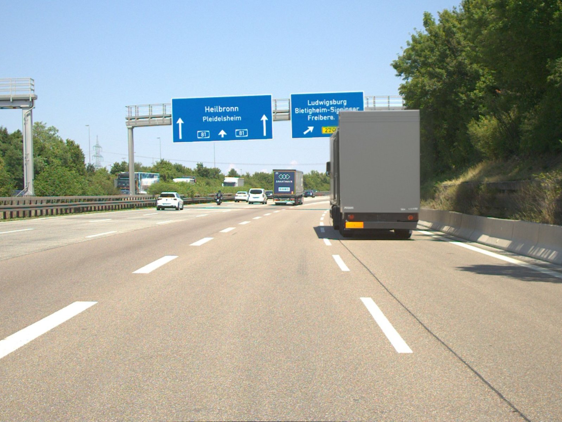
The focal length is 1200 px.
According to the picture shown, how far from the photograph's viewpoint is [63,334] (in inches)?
511

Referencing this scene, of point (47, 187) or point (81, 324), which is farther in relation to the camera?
point (47, 187)

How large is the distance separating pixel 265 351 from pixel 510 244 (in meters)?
22.9

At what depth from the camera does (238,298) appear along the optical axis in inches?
698

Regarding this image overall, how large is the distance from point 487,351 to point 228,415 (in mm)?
4355

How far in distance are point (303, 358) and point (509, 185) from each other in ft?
107

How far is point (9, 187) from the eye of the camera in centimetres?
6529

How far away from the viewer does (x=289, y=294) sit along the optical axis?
1847cm

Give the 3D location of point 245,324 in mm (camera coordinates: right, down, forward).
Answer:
(-417, 1331, 14249)

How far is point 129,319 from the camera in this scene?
14582mm

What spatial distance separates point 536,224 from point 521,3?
7.72m

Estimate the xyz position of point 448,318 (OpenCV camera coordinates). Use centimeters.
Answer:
(211, 134, 1521)

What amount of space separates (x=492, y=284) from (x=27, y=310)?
28.2 feet

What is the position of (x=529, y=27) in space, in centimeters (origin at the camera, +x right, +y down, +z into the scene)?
(738, -542, 3598)

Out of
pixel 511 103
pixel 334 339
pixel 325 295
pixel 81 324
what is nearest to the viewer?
pixel 334 339

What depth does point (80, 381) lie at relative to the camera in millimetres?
9793

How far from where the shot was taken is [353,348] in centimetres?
1225

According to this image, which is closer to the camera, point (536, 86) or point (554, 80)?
point (554, 80)

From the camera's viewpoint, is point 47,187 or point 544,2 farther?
point 47,187

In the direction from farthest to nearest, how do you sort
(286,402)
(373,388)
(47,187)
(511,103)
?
(47,187) → (511,103) → (373,388) → (286,402)

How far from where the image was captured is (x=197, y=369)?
34.6 feet

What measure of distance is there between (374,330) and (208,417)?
5713mm

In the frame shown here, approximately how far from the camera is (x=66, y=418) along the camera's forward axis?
828 cm
